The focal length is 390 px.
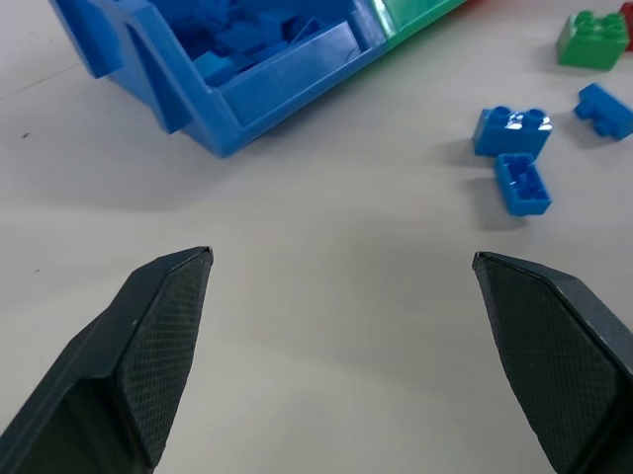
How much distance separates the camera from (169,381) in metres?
0.073

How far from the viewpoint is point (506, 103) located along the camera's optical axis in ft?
0.797

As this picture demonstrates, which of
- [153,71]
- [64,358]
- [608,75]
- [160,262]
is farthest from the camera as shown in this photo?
[608,75]

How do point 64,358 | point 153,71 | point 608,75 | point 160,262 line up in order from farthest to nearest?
point 608,75
point 153,71
point 160,262
point 64,358

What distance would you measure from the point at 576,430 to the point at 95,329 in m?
0.081

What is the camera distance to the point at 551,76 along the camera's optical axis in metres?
0.256

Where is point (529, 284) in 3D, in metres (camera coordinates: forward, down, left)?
(0.077, 0.009, -0.043)

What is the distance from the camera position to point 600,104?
22.0 cm

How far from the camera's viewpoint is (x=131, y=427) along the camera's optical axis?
61 mm

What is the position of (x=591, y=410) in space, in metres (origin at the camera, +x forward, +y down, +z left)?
(0.061, 0.027, -0.044)

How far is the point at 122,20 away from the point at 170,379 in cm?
16.6

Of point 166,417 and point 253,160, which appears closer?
point 166,417

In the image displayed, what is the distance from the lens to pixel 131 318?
2.52 inches

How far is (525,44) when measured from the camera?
278 millimetres

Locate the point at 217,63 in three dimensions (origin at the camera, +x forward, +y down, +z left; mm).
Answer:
(204, -92, 52)

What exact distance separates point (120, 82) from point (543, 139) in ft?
0.842

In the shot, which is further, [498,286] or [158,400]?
[498,286]

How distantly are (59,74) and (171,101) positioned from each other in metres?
0.137

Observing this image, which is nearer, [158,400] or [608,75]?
[158,400]

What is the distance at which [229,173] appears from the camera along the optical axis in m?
0.208

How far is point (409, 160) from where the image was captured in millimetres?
214

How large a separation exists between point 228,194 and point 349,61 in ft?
0.346
